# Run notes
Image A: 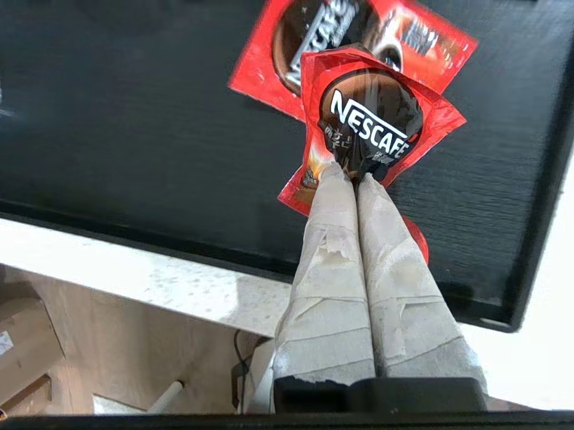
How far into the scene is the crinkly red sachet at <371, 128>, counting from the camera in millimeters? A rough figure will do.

about 133 mm

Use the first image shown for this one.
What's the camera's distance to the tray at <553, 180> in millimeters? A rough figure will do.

about 144 mm

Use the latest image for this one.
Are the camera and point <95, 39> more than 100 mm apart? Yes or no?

yes

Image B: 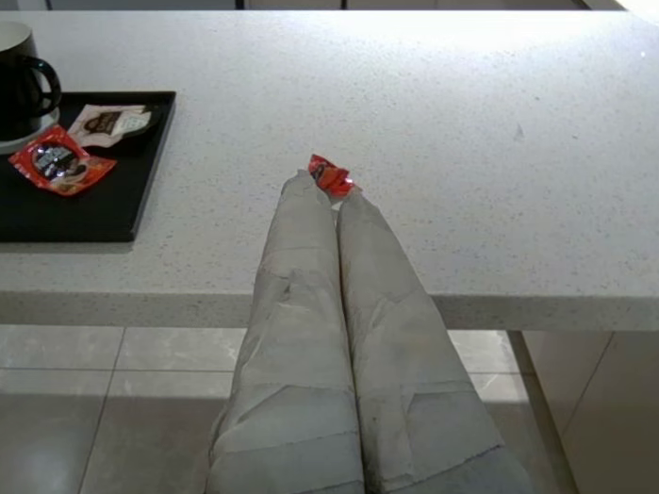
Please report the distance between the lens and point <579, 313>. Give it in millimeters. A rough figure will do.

about 480 mm

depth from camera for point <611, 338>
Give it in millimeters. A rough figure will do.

about 1124 mm

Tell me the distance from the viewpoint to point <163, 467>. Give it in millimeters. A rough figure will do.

about 1251 mm

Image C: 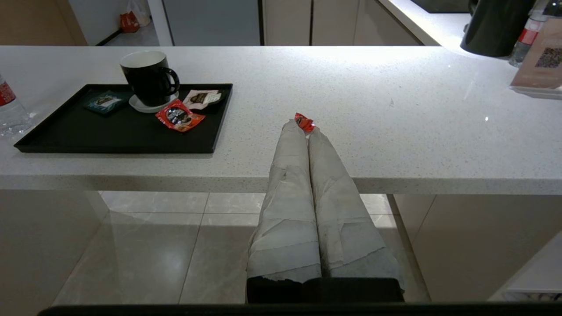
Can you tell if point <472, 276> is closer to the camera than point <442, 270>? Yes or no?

yes

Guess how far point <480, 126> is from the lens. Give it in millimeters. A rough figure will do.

about 565 mm

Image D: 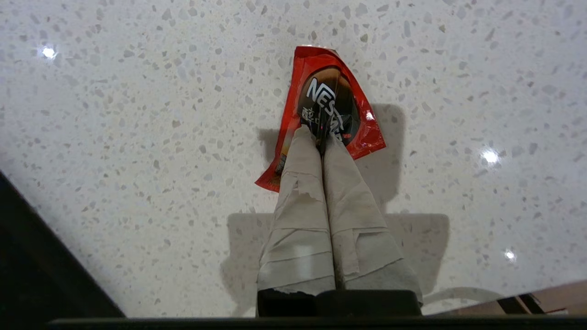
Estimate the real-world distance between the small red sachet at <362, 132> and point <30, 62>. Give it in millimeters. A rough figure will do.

about 148 mm

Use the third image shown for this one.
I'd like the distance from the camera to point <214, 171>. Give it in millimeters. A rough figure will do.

about 461 mm

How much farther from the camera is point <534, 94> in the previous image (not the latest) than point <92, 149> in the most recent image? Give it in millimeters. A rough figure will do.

525 mm

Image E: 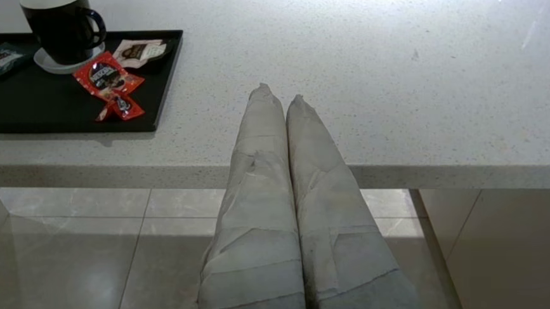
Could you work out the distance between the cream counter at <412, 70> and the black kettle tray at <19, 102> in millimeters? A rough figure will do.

about 548 mm

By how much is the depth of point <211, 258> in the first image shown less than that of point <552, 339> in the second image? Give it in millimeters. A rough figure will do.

1135 mm

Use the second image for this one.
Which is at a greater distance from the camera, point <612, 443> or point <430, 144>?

point <612, 443>

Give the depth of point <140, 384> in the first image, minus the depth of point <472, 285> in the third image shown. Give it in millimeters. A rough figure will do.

583 mm

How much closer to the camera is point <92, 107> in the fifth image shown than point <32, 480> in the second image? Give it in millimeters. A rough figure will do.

684 mm

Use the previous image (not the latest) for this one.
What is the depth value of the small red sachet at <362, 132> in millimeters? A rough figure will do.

about 123 mm

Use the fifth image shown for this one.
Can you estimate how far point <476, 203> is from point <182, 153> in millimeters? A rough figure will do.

about 935 mm

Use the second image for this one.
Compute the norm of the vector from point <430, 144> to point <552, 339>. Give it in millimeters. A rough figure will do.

about 872 mm

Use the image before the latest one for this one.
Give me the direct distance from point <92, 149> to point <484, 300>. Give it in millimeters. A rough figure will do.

about 214 mm

